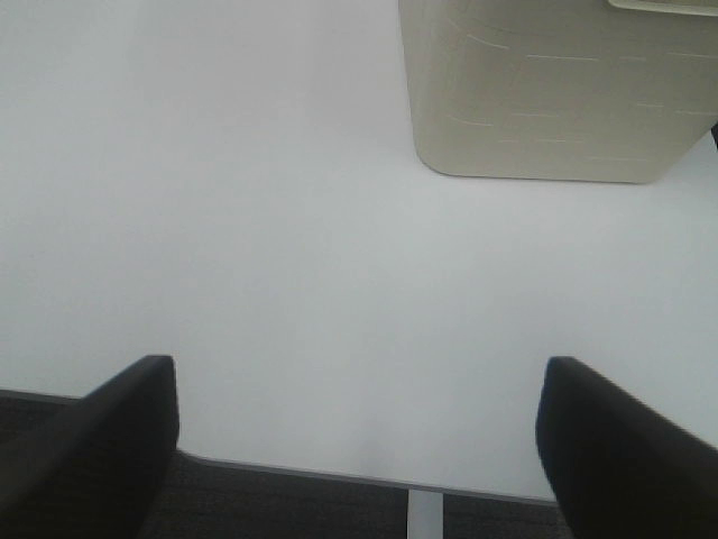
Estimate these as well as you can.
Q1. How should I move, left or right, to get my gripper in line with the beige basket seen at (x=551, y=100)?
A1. Right

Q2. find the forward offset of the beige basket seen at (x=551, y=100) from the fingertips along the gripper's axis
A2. 0.280 meters

